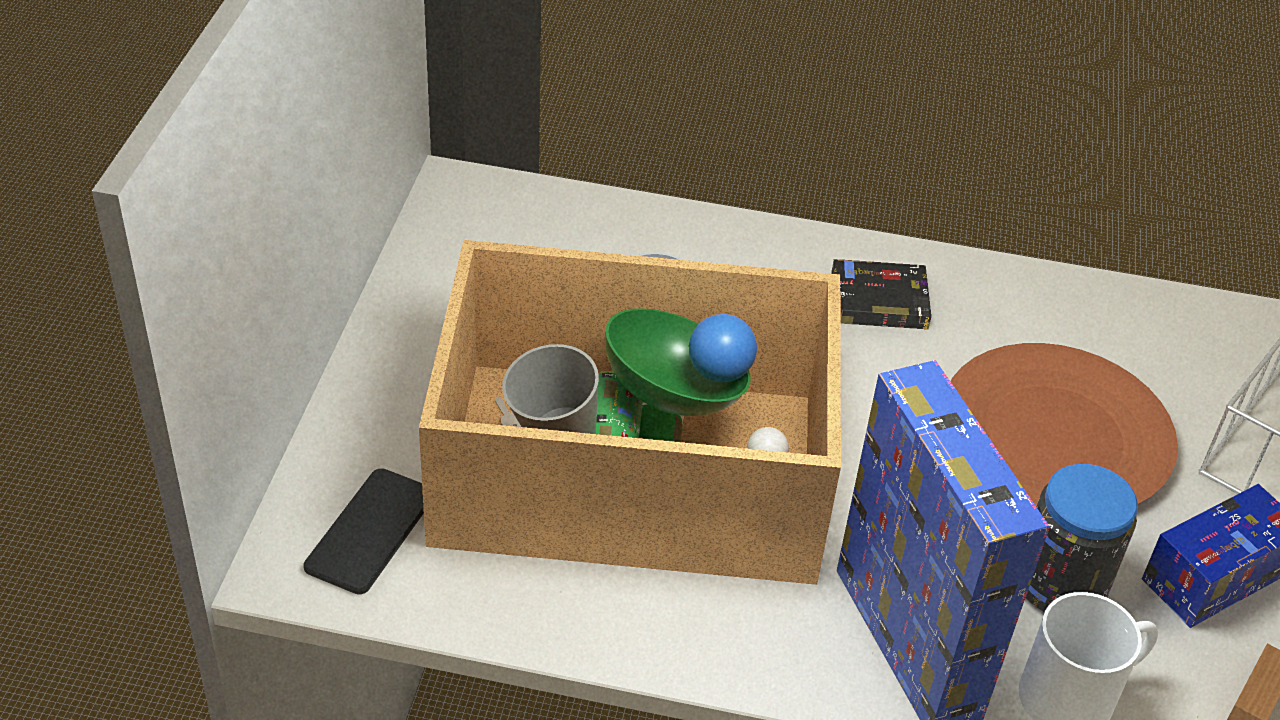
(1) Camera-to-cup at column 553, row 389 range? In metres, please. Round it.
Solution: 1.6
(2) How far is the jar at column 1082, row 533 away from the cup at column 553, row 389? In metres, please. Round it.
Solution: 0.5
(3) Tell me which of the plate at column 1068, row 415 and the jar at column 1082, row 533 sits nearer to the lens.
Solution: jar
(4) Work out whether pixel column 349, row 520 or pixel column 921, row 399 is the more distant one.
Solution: pixel column 349, row 520
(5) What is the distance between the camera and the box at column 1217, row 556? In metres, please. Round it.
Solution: 1.6
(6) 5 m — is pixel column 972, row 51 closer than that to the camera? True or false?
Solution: true
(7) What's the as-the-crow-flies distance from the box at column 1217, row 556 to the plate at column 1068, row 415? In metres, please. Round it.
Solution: 0.3
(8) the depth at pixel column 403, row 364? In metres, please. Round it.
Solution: 1.8
